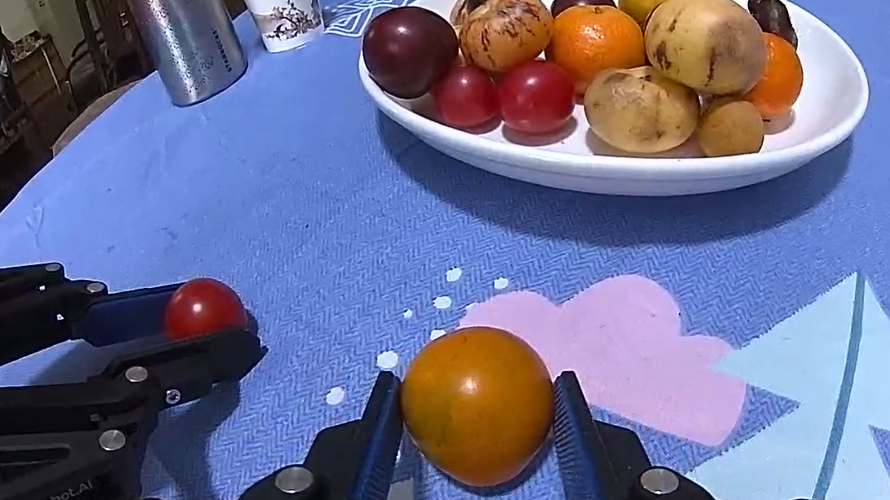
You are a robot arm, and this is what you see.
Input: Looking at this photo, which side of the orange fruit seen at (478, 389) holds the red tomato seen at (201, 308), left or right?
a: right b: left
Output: b
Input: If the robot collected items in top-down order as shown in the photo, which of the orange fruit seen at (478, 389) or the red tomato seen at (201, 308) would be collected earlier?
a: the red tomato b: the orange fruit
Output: a
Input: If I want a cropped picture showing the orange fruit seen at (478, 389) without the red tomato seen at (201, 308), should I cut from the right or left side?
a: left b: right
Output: a
